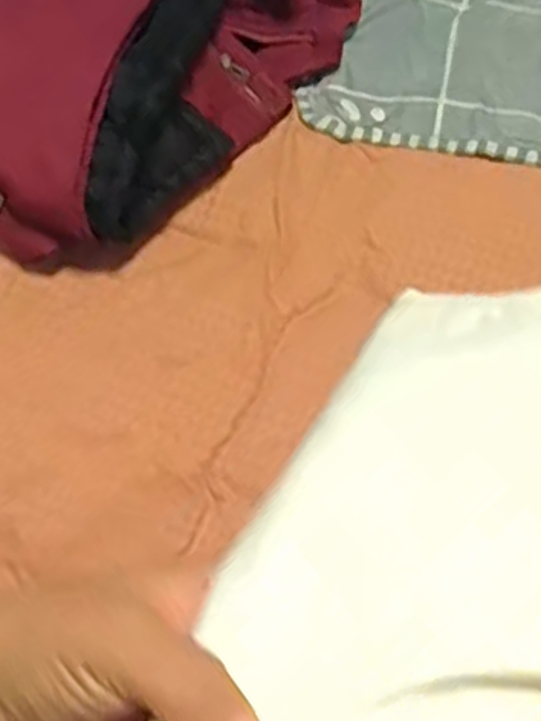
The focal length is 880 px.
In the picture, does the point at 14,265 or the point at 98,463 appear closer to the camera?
the point at 98,463

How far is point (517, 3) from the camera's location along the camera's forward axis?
0.93m

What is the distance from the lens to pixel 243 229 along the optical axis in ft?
2.75

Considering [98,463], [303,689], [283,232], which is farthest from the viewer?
[283,232]

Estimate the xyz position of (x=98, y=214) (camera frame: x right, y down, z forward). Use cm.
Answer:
(-15.3, -12.9, 77.0)

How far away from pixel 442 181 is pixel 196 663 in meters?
0.65

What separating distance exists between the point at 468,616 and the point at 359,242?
0.56 metres

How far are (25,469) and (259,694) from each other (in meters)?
0.51

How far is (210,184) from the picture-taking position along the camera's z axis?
850 mm

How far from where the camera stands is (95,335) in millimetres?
806

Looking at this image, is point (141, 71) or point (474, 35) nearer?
point (141, 71)

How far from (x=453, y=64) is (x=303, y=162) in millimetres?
200

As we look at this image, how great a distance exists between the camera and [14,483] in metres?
0.75

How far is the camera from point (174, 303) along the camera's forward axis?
0.82 meters

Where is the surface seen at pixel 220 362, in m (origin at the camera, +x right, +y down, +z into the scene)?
(-0.044, 0.000, 0.791)

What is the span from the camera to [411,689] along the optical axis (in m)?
0.28

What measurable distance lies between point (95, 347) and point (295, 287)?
0.621 feet

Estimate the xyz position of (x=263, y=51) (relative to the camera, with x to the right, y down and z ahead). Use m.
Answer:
(-0.007, -0.313, 0.860)

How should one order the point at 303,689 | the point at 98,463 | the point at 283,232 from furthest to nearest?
the point at 283,232 → the point at 98,463 → the point at 303,689

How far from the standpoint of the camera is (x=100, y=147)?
29.70 inches

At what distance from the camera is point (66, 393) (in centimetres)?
78.2

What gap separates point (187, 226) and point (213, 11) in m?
0.21
